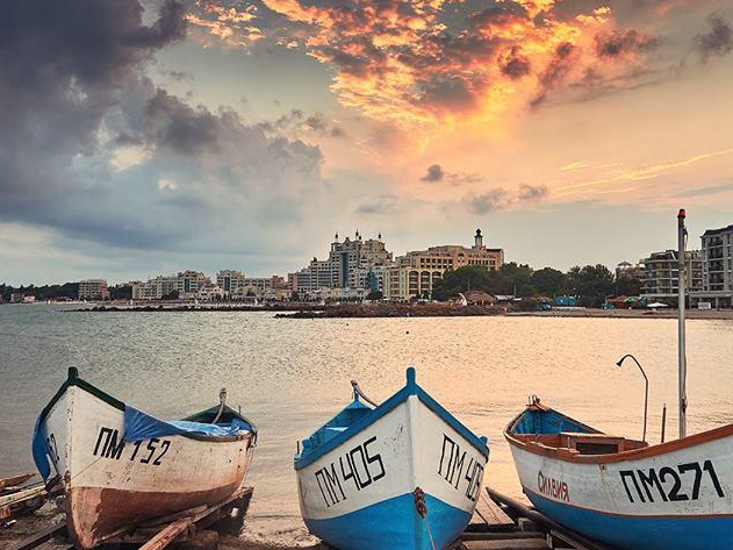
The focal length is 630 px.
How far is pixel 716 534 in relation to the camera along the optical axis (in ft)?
21.6

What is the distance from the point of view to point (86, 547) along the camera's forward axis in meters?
7.93

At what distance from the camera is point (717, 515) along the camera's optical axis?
652 cm

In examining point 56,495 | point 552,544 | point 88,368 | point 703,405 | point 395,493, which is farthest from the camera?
point 88,368

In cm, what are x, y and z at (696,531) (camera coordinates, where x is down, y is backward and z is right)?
(271, -677, 347)

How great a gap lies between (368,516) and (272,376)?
104ft

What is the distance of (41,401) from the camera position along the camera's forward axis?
28.4m

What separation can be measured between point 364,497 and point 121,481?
3307 mm

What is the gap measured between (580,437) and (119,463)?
24.5 feet

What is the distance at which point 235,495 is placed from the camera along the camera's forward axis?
11638 mm

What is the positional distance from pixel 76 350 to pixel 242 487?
53.1m

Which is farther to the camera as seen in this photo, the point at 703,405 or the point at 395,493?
the point at 703,405

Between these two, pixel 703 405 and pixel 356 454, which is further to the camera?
pixel 703 405

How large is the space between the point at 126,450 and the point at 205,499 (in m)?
2.56

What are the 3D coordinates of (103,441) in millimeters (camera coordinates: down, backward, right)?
(2122, -7967, -3349)

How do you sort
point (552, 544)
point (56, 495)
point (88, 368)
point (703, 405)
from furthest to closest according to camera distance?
1. point (88, 368)
2. point (703, 405)
3. point (56, 495)
4. point (552, 544)

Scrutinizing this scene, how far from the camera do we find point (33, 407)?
2680cm

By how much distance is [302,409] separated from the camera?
1028 inches

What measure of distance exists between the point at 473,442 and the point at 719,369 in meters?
38.2

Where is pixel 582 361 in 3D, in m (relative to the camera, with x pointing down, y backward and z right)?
(6.37, -46.94, 15.92)

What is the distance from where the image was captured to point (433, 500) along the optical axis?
280 inches

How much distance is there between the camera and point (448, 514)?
7.52m

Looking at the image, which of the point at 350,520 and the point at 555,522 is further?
the point at 555,522
